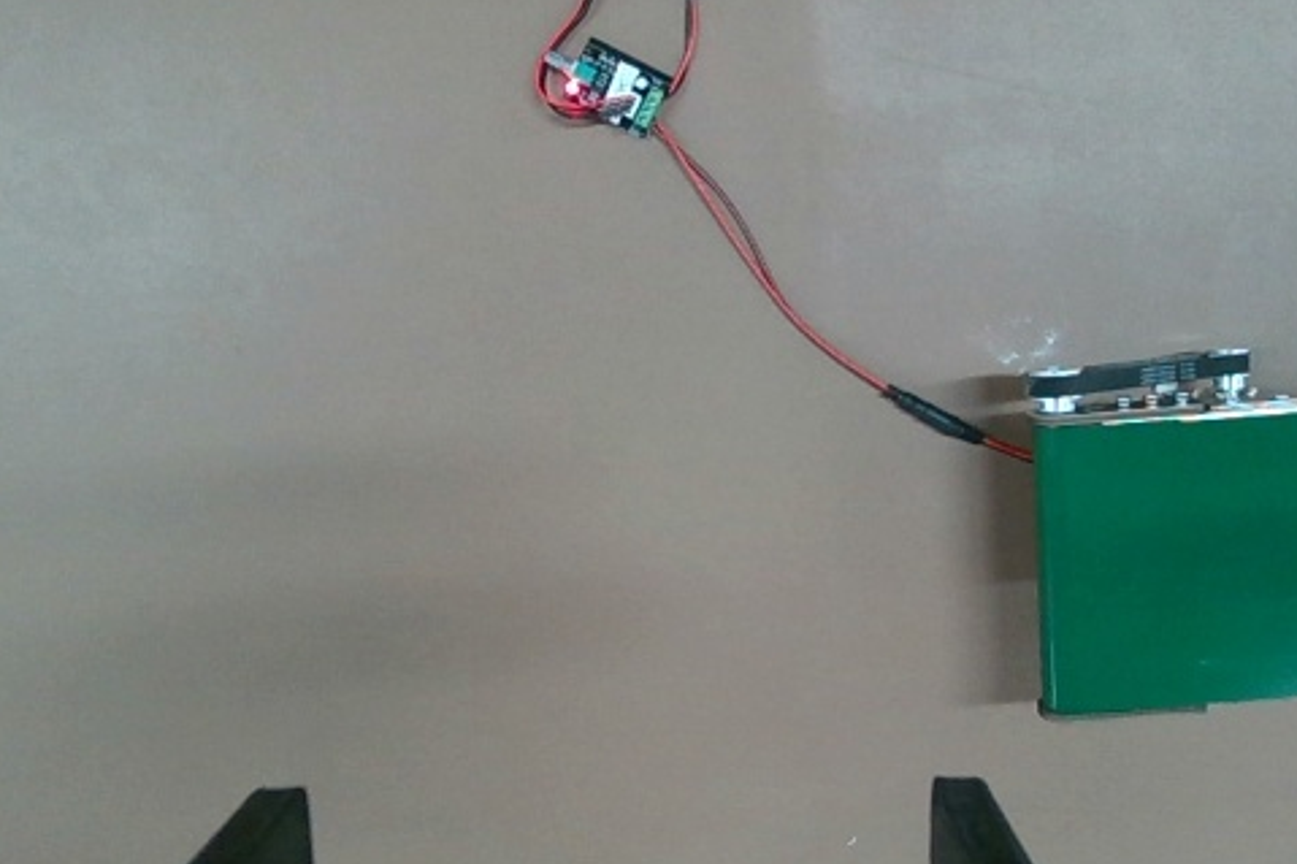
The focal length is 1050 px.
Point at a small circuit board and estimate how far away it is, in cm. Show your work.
Location: (616, 79)
Edge pixels: (573, 68), (658, 108)
Span in pixels = √((658 - 573)² + (108 - 68)²) = 94 px
Physical span ≈ 4.9 cm
Distance from the camera = focal length · physical span / span in pixels = 1050 · 4.9 / 94 = 54.7 cm
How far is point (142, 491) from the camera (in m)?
0.59
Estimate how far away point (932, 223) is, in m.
0.56
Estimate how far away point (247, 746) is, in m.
0.61
